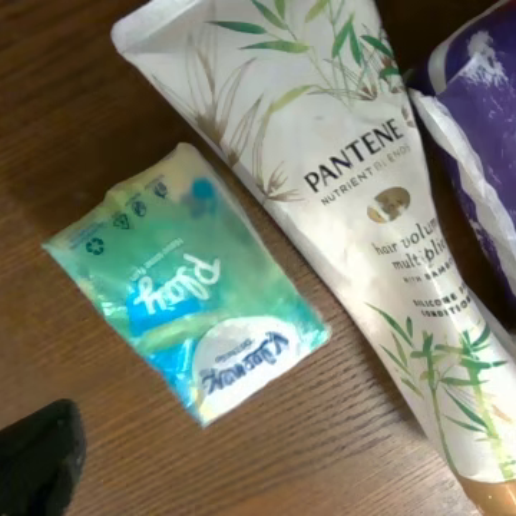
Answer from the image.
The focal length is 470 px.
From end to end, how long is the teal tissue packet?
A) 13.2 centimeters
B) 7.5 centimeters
B)

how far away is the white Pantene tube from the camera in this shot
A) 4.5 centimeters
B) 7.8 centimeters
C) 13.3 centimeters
C)

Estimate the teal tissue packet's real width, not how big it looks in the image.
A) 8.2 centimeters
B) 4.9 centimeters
B)

